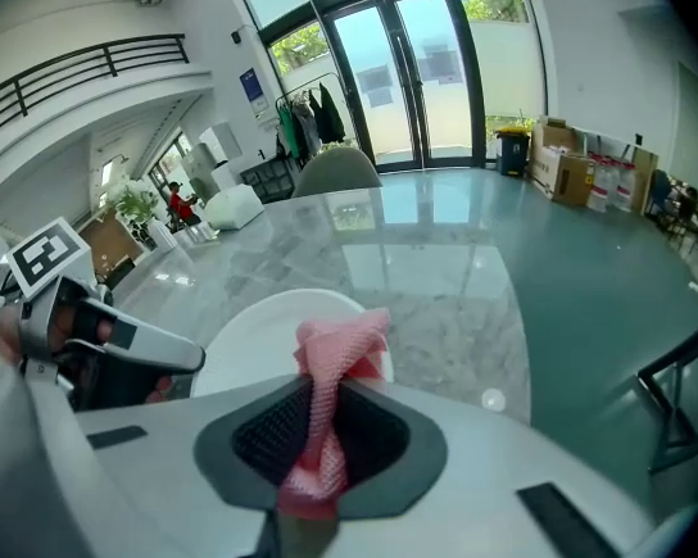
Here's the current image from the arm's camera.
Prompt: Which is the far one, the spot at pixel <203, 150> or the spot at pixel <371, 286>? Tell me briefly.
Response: The spot at pixel <203, 150>, I'd say.

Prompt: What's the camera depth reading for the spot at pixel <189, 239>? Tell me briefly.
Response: I'd say 0.495 m.

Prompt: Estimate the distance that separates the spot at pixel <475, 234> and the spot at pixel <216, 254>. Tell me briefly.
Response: It's about 0.423 m.

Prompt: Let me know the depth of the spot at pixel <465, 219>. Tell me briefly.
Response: Roughly 0.218 m.

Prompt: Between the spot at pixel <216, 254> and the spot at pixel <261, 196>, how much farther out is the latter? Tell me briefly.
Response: Approximately 2.714 m.

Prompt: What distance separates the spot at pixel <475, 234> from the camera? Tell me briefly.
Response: Estimated at 0.195 m.

